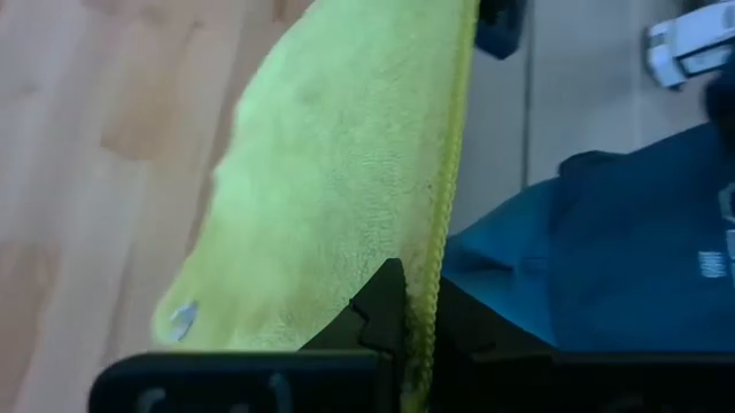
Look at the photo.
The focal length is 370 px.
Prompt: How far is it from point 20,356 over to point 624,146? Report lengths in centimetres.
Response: 368.4

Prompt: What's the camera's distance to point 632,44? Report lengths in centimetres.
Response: 334.1

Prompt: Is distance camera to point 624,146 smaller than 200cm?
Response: no

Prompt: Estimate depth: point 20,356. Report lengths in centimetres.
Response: 28.3

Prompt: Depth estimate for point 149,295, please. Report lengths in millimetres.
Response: 336

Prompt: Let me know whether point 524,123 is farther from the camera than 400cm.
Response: no

